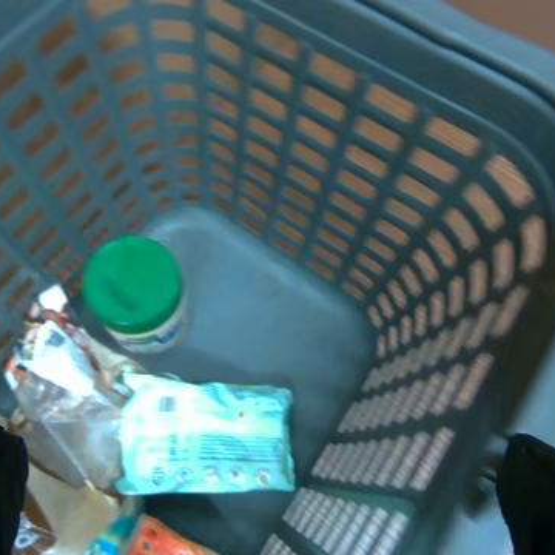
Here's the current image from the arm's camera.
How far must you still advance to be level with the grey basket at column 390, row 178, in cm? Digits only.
21.6
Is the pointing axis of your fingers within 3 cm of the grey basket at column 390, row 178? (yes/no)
no
